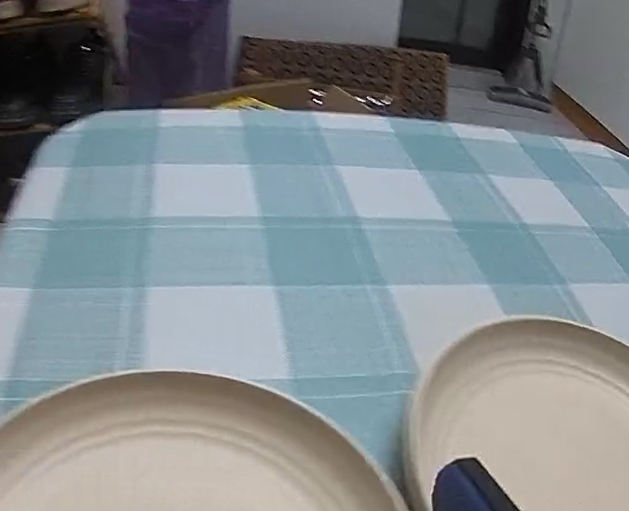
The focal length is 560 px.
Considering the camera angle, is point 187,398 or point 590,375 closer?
point 187,398

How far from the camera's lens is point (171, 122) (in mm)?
503

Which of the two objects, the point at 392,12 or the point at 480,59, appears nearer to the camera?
the point at 392,12

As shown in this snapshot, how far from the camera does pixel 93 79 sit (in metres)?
0.968

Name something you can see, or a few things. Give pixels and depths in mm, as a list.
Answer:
- table [297,233]: 388 mm

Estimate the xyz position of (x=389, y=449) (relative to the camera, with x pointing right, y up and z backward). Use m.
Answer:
(0.040, -0.094, -0.261)

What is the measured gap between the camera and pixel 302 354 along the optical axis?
0.991 feet

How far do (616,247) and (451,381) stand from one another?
0.278 metres

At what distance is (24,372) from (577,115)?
2134mm

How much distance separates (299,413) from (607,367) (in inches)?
7.77

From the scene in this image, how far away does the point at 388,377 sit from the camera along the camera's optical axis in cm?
29.8

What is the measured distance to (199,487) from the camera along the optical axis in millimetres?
225

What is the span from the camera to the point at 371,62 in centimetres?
121.0

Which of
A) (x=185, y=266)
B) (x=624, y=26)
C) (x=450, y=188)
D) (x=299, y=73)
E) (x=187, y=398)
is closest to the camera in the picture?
(x=187, y=398)

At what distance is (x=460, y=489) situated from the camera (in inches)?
4.03

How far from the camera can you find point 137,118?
0.507 m

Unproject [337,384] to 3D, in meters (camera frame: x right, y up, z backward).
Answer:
(0.013, -0.067, -0.289)

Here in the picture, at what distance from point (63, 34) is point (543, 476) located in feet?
3.831
